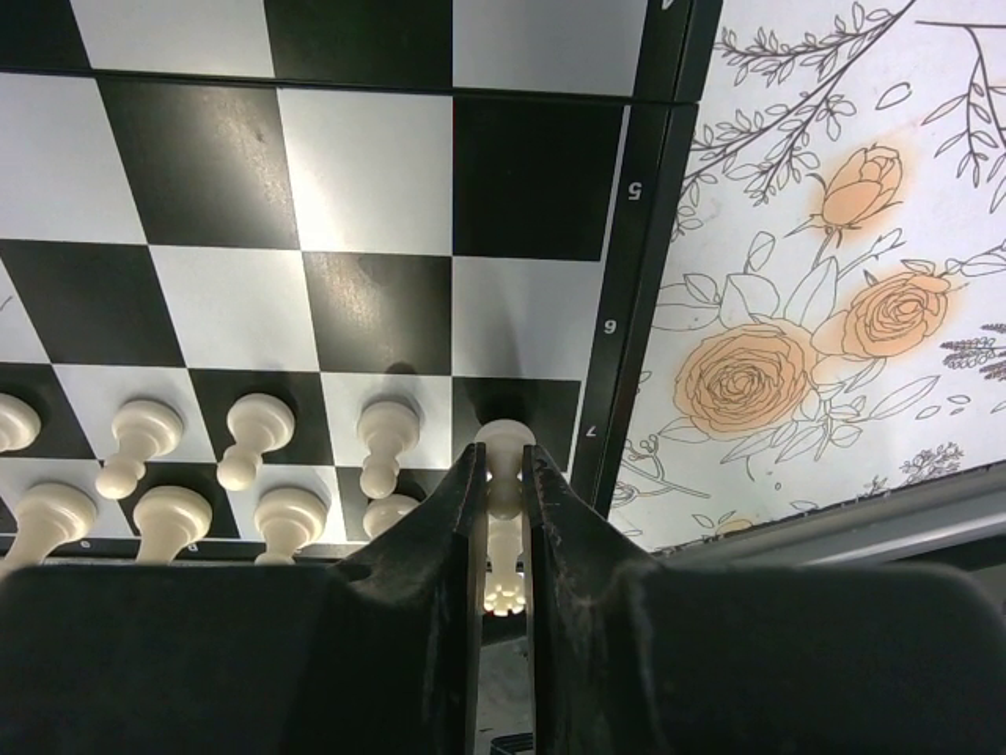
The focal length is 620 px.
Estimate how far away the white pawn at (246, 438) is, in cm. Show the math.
Actual size: about 2.3 cm
Edges: (217, 472), (281, 401)
Size in the image = sqrt((281 - 217)^2 + (472 - 401)^2) = 96 px
Distance = focal length * actual size / size in the image = 620 * 2.3 / 96 = 14.9 cm
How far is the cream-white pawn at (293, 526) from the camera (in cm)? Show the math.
Actual size: about 1.8 cm
Edges: (257, 526), (324, 526)
Size in the image = 324 - 257 = 67 px
Distance = focal length * actual size / size in the image = 620 * 1.8 / 67 = 16.7 cm
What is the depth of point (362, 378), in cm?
14.9
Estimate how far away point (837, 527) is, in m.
0.217
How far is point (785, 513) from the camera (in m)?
0.207
